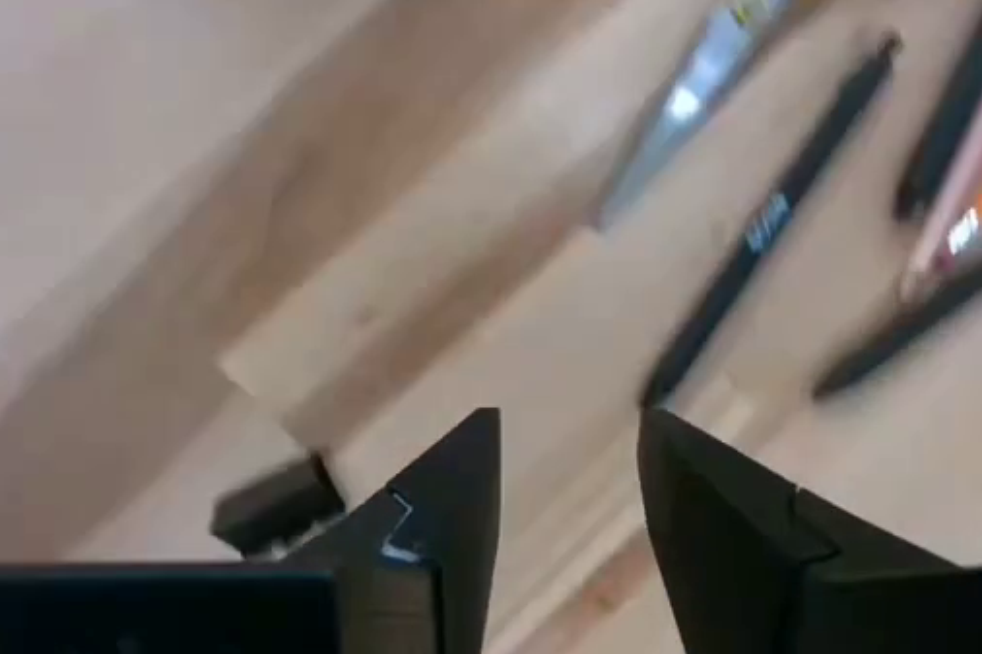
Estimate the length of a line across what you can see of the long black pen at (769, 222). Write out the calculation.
True span ≈ 14.7 cm
Opposite edges: (646, 406), (895, 35)
Span in the image = √((895 − 646)² + (406 − 35)²) = 447 px
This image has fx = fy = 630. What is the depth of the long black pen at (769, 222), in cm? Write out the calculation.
Distance = focal length × true span / span in the image = 630 × 14.7 / 447 = 20.7 cm
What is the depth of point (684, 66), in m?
0.197
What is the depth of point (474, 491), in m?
0.075
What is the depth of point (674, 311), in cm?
20.7
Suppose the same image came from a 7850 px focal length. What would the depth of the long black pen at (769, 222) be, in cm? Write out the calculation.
Distance = focal length × true span / span in the image = 7850 × 14.7 / 447 = 258.2 cm
